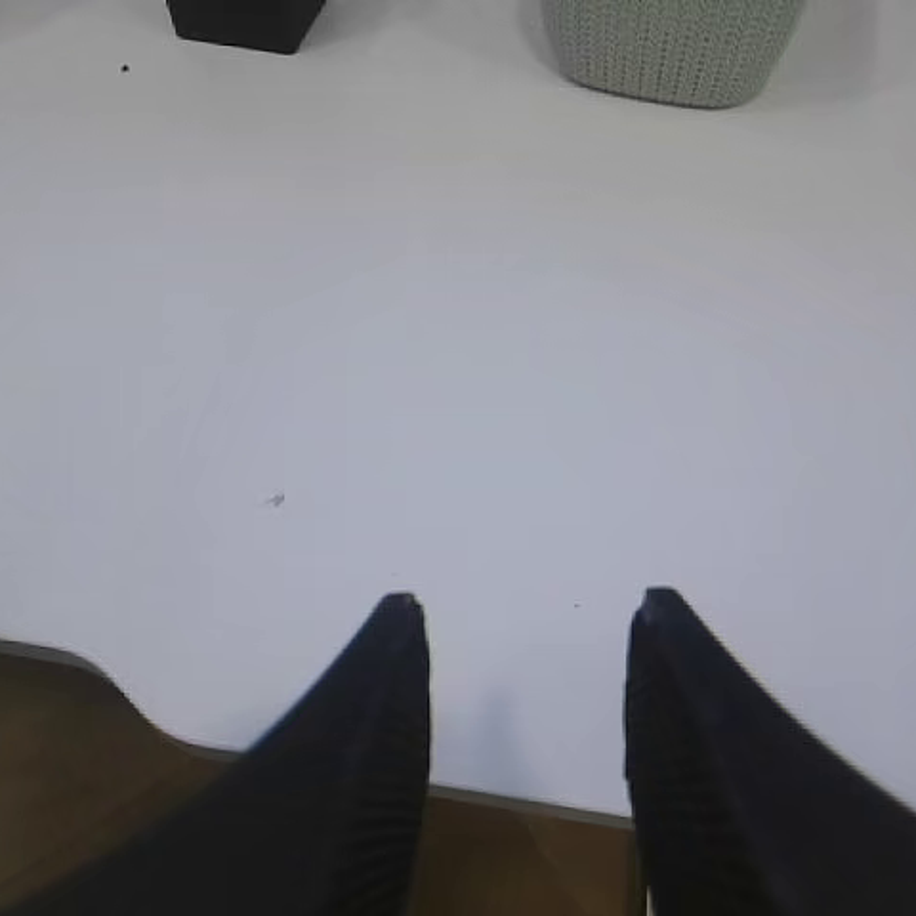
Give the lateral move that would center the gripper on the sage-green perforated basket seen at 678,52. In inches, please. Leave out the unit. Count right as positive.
+3.6
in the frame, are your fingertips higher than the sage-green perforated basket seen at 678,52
no
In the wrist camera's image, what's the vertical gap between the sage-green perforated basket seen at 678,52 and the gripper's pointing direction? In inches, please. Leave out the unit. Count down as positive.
-1.8
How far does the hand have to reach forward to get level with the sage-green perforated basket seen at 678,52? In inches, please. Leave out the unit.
17.2
